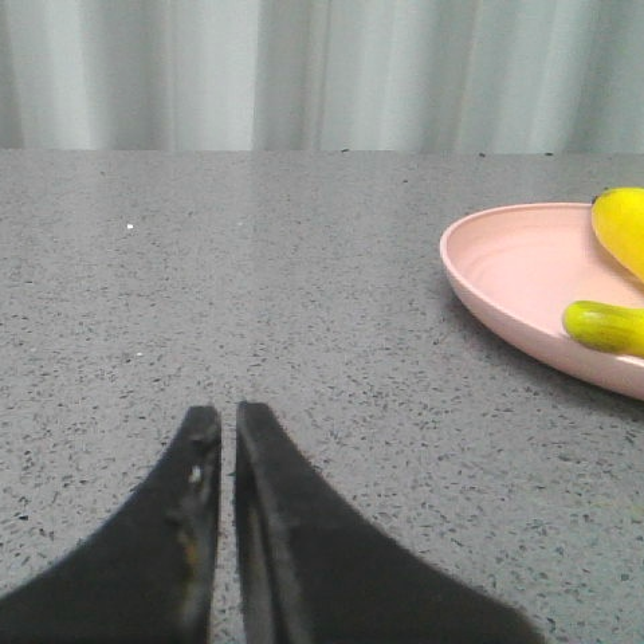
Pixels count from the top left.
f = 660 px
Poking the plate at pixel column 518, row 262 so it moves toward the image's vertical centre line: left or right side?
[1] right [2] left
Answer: [1]
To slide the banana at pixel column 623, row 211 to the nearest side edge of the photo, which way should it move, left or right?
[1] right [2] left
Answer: [1]
